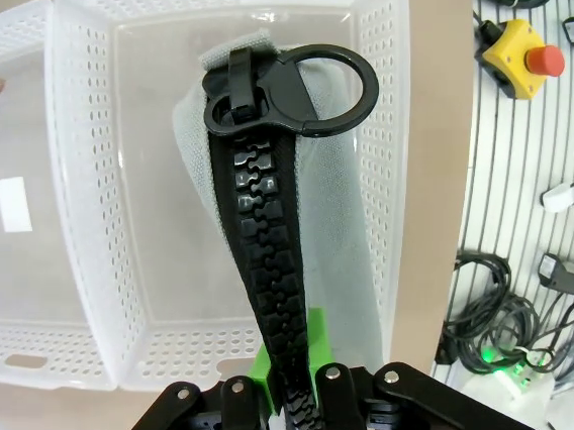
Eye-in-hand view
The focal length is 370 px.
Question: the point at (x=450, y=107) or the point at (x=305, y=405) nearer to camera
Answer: point at (x=305, y=405)

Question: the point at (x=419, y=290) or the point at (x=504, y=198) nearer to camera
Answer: point at (x=419, y=290)

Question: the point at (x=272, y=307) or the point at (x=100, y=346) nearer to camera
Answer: point at (x=272, y=307)

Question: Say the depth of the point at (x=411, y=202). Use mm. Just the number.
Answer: 300

